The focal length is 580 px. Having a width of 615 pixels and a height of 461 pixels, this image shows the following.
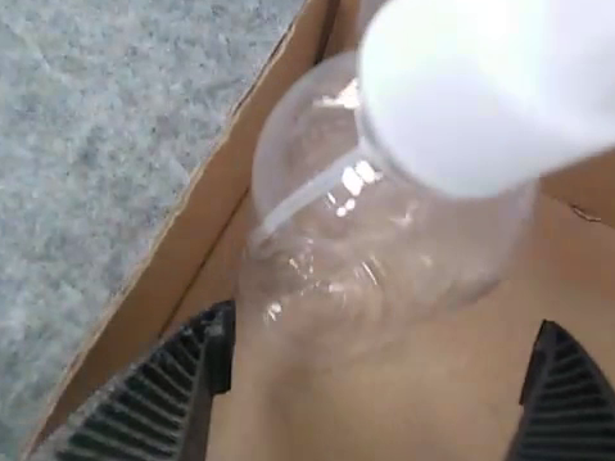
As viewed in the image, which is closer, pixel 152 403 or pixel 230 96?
pixel 152 403

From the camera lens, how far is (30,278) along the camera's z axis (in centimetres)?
19.8

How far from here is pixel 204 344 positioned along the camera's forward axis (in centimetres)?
12.1

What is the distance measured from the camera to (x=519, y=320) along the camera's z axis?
220 mm

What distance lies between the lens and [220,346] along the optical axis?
12.4cm

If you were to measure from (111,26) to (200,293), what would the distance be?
11.8 centimetres

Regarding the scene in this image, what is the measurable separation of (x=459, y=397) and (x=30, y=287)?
0.154 meters

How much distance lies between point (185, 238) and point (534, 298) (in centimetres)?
13.4

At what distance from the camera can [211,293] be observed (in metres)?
0.207

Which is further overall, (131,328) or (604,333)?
(604,333)

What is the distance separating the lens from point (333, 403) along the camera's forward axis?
7.99 inches

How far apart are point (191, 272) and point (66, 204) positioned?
2.10 inches

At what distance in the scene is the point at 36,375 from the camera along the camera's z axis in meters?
0.189

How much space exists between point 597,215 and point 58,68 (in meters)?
0.222

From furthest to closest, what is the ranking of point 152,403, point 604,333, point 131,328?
point 604,333 → point 131,328 → point 152,403

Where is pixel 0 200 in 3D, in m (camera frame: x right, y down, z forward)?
(-0.109, -0.011, 0.205)

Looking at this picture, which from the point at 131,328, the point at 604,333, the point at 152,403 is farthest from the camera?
the point at 604,333

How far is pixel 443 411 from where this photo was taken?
207 millimetres

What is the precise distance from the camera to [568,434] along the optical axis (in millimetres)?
95

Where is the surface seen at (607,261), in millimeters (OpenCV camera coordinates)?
(119, 12, 231)

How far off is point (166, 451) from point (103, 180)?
14.2 cm

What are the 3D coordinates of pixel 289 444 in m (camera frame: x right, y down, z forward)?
(-0.006, 0.072, 0.197)
